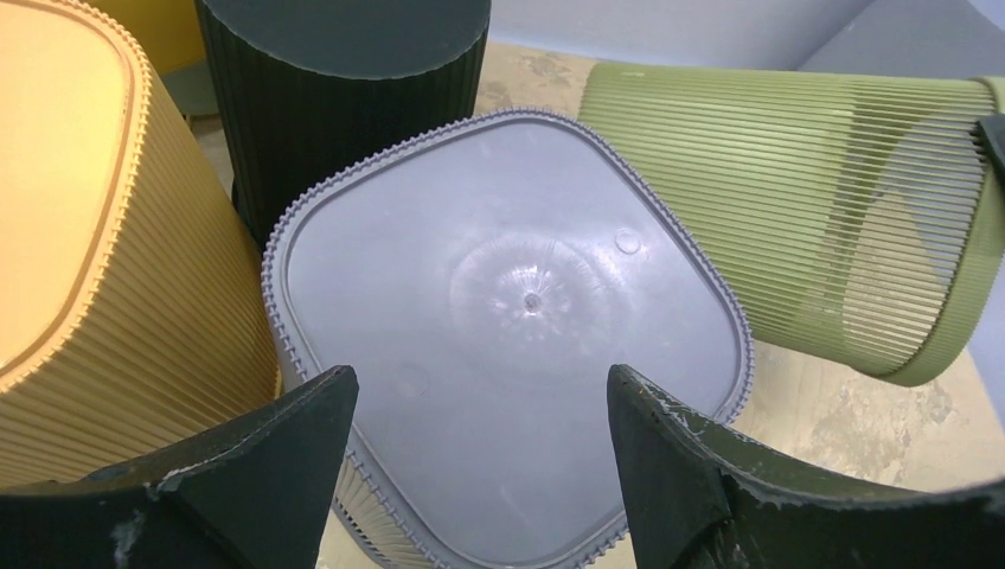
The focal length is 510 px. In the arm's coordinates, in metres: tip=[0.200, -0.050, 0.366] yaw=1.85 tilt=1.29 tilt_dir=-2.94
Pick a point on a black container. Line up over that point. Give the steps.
Black container: pixel (346, 74)
Where the gripper would land: (449, 416)
Gap right in the image: about -0.067 m
Gap up in the image: about 0.192 m
Image right, in the arm's axes = (cos(yaw), sin(yaw)) = (cos(1.85), sin(1.85)) = (-0.276, 0.961)
Image up, in the arm's axes = (-sin(yaw), cos(yaw)) = (-0.961, -0.276)
Move = gap right * image right + gap up * image up = -0.067 * (-0.276, 0.961) + 0.192 * (-0.961, -0.276) = (-0.166, -0.117) m
Target = tip + move = (0.200, -0.050) + (-0.166, -0.117) = (0.034, -0.167) m
Length of the move = sqrt((-0.166)^2 + (-0.117)^2) = 0.203 m
Lined up before moving (within 0.02 m)? 0.203 >= 0.02, so no
